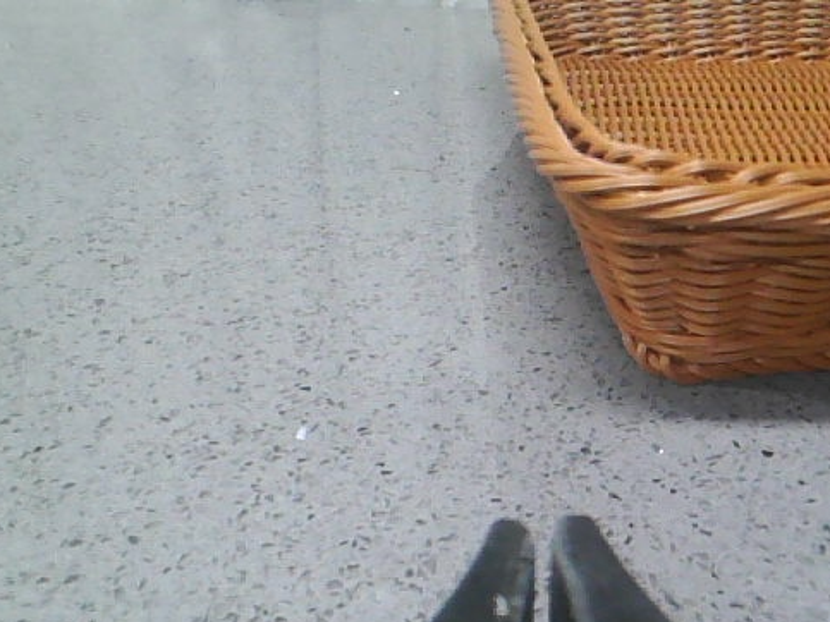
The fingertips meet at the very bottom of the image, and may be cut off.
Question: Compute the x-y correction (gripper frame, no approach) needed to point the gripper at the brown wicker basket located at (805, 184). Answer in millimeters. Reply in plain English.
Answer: Move 55 millimetres to the right and 48 millimetres up.

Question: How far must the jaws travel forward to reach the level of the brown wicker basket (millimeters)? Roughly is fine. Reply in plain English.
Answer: 79 millimetres or so.

